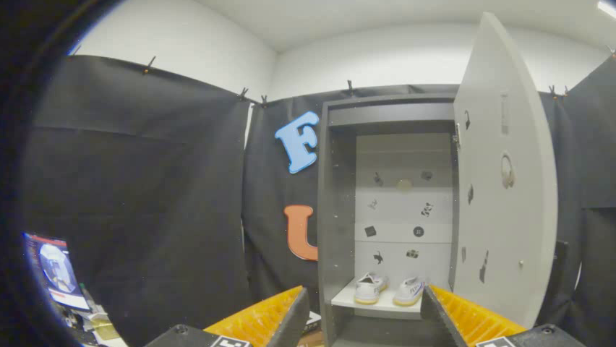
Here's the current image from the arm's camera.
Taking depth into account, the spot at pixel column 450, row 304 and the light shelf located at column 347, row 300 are 54.1 centimetres apart.
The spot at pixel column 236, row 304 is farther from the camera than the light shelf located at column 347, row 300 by 49.4 centimetres.
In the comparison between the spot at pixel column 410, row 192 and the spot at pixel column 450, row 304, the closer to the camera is the spot at pixel column 450, row 304.
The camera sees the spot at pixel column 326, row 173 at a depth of 63.6 centimetres.
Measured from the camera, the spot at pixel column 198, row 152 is 114.1 centimetres away.
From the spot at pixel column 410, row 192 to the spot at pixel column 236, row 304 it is 107.5 centimetres.
